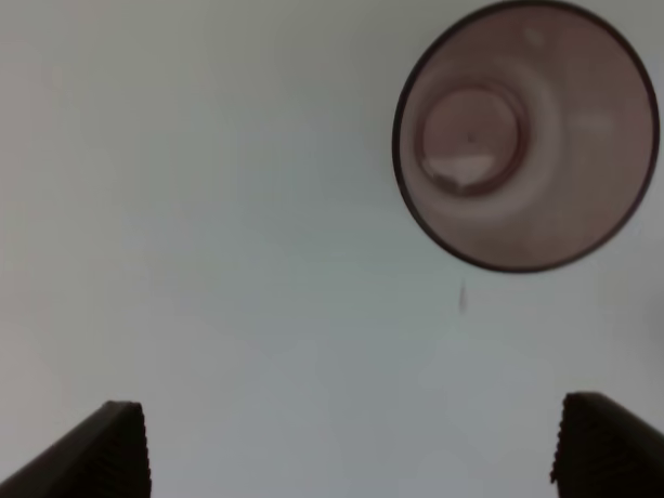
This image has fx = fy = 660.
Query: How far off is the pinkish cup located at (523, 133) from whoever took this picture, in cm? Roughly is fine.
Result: approx. 27 centimetres
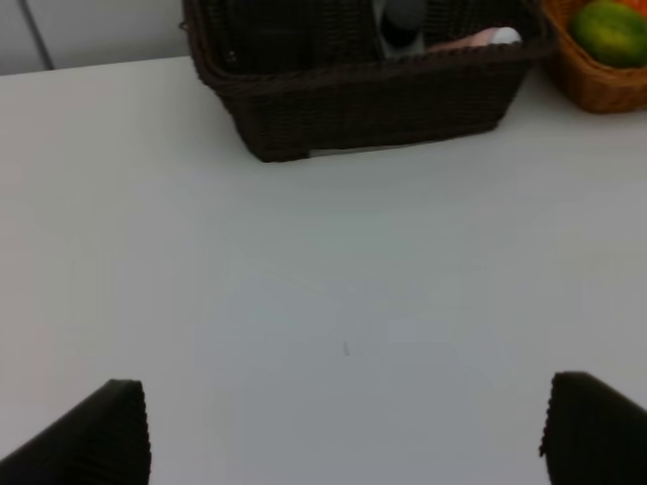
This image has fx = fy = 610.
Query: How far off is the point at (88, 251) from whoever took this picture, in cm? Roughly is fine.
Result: approx. 49 centimetres
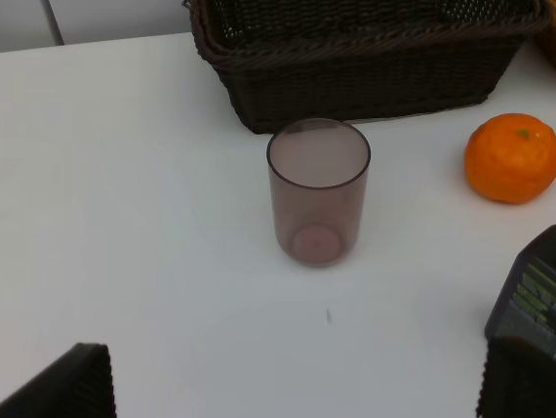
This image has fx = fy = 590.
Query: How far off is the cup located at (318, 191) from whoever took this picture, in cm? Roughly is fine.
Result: approx. 38 centimetres
